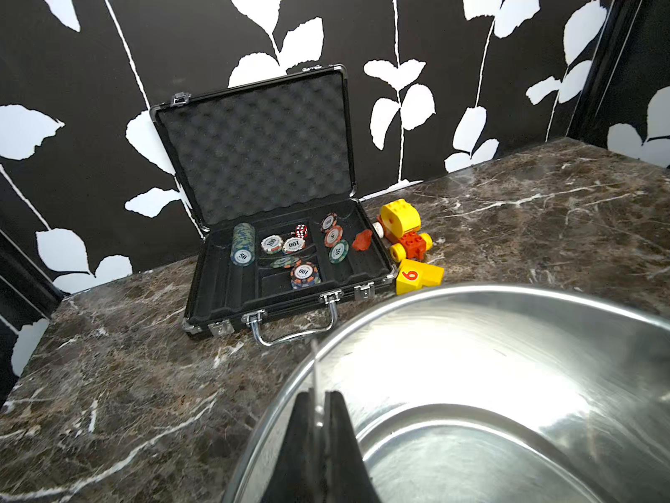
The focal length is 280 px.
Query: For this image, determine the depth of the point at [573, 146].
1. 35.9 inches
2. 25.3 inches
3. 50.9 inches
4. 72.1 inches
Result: 2
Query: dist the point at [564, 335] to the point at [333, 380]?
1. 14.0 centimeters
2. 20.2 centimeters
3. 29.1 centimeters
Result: 1
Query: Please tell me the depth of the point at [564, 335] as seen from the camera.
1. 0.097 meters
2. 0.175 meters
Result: 2
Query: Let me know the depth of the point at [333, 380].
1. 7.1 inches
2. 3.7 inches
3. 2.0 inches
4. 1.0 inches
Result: 1
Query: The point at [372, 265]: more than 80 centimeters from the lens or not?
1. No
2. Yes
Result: 1
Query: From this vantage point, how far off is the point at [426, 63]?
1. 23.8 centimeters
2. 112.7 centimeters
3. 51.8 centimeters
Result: 3
